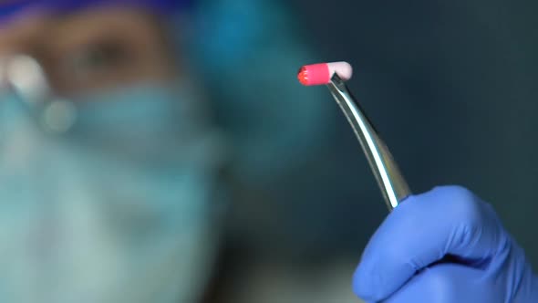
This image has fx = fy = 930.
Q: Is the red and white capsule near (324, 72) less than 46 centimeters from the camera?
A: yes
Q: depth of the metal forceps
A: approximately 30.9 centimeters
Q: From the camera, how far is the surface at (480, 217)?
A: approximately 32.3 centimeters
Q: I need to know if the surface at (451, 234) is closer than 10 centimeters to the camera.
A: no
Q: How far back from the lens is the surface at (447, 223)?
A: approximately 31.7 centimeters
Q: What's the distance from my viewpoint to the surface at (471, 258)?
A: approximately 33.1 centimeters
